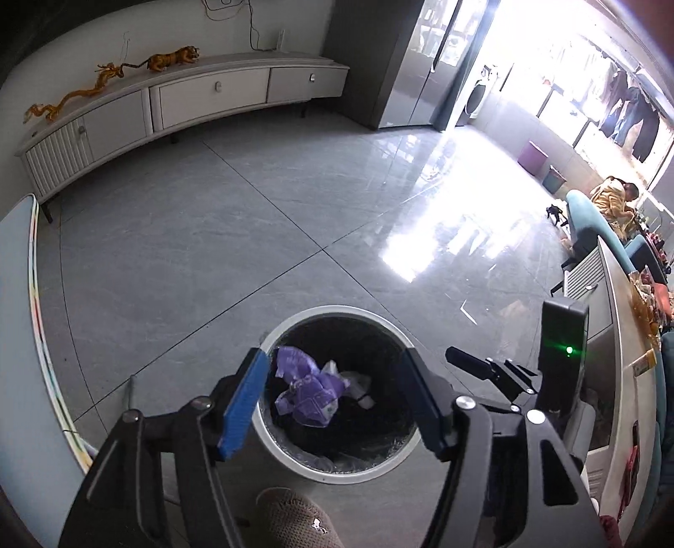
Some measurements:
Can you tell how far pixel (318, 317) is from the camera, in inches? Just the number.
14.9
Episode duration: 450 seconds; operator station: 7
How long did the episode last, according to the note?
The episode lasted 450 seconds.
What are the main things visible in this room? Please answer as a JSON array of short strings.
["trash bin with a black liner", "crumpled purple wrapper", "robot gripper", "long low cabinet", "tiger figurine", "refrigerator", "washing machine", "hanging clothes", "teal chair", "person", "shoe", "tiled floor"]
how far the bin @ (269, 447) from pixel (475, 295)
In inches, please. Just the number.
34.9
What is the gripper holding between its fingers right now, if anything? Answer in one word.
Nothing
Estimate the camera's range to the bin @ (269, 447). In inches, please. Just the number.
9.8
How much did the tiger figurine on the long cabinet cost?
The photo can't tell me what the tiger figurine cost.
